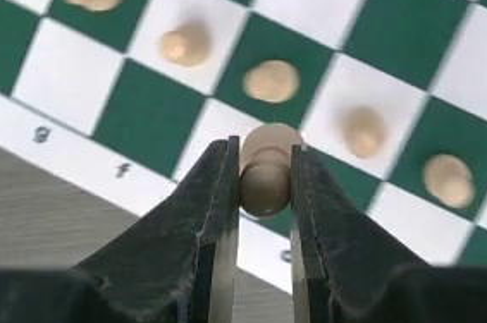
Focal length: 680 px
What's the minimum gripper opening that fits around the small cream wooden pawn @ (448, 179)? A rough figure will do.
~20 millimeters

Compute the depth of the small cream wooden pawn @ (448, 179) in camera coordinates. A rough figure will do.
~237 millimeters

